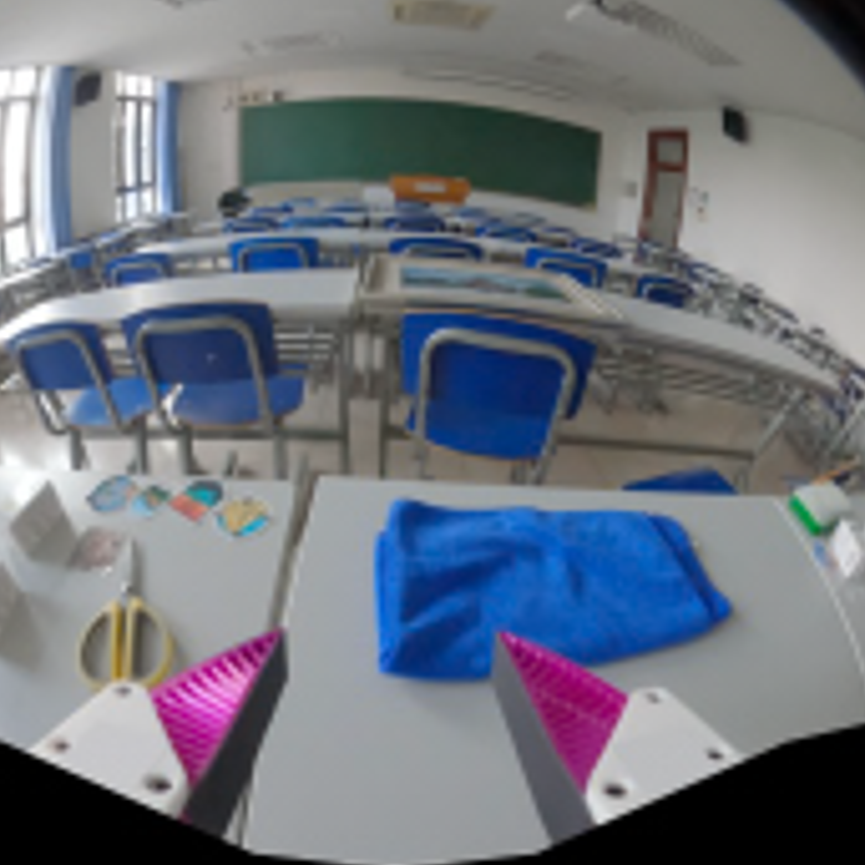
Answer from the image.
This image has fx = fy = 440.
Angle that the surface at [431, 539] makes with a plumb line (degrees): 81
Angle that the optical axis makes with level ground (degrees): 33
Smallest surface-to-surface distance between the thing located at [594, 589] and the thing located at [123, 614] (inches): 5.5
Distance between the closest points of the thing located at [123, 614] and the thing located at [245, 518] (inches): 3.1
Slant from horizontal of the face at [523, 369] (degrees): 79
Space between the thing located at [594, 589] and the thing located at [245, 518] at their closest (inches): 4.2
